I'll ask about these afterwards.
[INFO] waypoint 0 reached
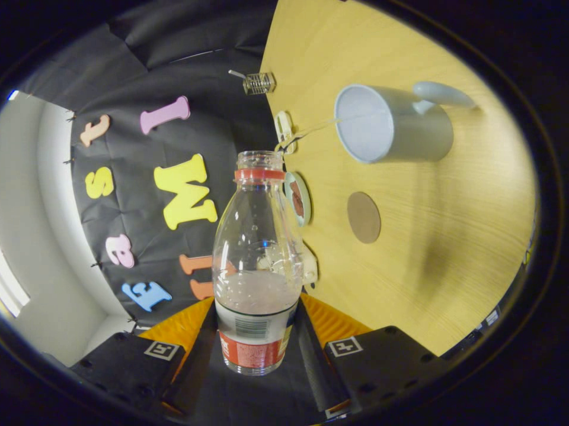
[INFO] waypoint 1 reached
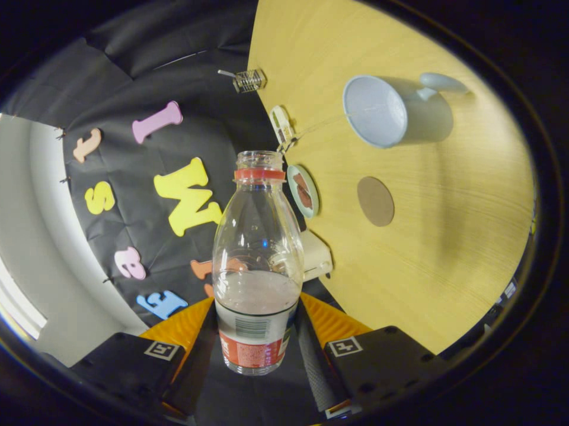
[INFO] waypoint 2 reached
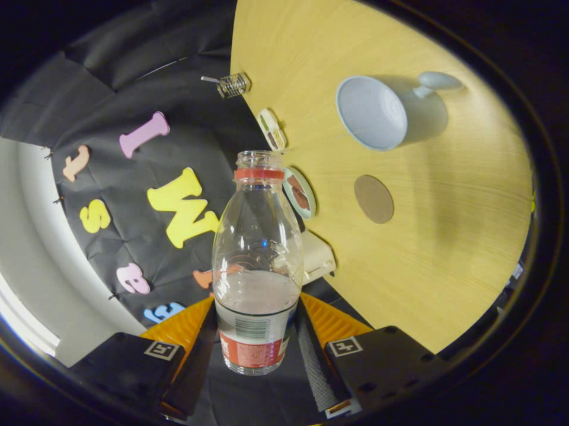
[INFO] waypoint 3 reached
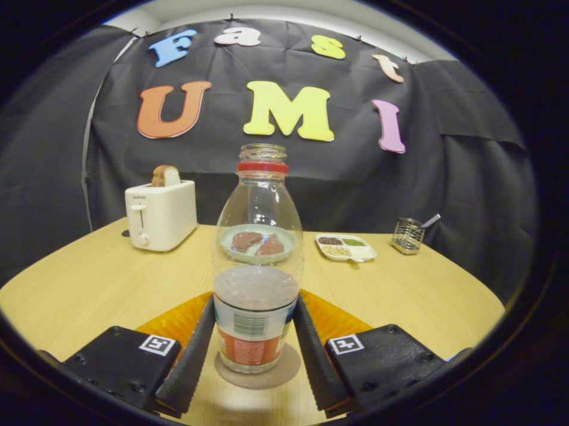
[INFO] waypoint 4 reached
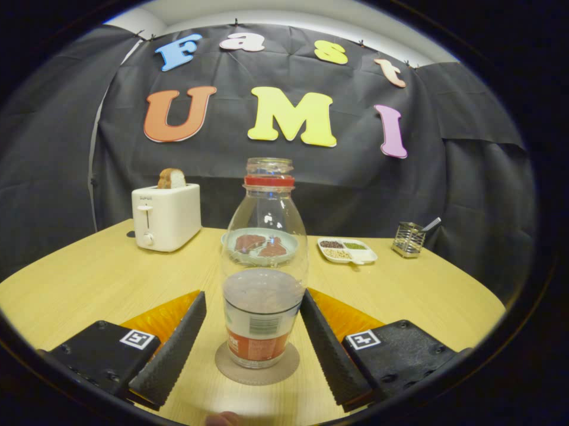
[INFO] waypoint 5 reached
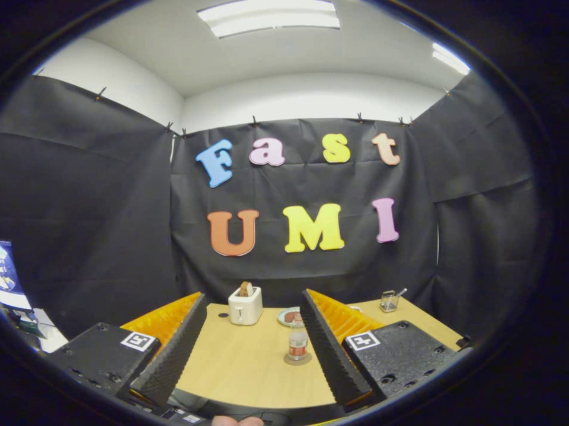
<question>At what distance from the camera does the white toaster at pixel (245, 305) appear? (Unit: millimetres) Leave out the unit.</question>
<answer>726</answer>
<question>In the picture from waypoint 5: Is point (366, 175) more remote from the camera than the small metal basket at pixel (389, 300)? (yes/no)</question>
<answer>yes</answer>
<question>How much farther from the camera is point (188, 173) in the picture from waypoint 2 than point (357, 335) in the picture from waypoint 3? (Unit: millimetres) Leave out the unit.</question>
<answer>690</answer>
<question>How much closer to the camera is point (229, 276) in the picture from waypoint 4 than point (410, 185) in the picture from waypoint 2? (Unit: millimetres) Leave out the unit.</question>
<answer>93</answer>
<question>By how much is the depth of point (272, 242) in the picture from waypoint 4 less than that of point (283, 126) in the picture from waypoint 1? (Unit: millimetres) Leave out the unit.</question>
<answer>411</answer>
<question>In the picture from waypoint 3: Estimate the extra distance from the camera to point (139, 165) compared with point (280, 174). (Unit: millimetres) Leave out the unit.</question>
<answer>449</answer>
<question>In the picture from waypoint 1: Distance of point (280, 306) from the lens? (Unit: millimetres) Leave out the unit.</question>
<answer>98</answer>
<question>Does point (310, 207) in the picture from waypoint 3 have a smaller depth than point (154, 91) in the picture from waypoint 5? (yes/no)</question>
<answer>yes</answer>
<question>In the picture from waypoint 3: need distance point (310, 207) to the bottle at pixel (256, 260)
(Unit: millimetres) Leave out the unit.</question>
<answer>640</answer>
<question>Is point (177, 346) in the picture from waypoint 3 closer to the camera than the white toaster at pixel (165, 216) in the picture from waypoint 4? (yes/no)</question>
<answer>yes</answer>
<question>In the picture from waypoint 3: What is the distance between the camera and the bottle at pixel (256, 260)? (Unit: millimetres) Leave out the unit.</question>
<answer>95</answer>
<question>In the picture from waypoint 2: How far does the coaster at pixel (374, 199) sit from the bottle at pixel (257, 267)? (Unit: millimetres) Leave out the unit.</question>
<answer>257</answer>
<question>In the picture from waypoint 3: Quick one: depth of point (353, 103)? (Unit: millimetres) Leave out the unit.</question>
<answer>667</answer>
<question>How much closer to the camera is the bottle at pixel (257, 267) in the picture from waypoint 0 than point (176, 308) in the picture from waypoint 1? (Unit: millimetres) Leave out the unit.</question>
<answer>752</answer>
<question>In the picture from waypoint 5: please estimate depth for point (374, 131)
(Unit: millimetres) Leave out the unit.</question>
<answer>1211</answer>
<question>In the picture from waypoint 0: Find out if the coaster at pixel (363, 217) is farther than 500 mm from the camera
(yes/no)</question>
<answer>no</answer>
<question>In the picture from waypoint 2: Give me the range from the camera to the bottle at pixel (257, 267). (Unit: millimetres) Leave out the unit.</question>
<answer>96</answer>
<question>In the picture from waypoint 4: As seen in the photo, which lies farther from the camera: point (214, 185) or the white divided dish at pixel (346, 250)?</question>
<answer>point (214, 185)</answer>
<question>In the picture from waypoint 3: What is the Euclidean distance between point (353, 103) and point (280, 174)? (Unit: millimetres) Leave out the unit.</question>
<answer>835</answer>
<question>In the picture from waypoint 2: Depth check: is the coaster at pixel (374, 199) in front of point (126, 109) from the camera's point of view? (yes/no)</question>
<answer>yes</answer>
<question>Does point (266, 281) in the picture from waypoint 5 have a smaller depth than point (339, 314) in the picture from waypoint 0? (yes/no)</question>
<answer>no</answer>
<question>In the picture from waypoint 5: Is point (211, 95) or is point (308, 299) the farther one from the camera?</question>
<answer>point (211, 95)</answer>
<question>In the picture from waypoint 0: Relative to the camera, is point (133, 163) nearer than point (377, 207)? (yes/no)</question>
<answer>no</answer>
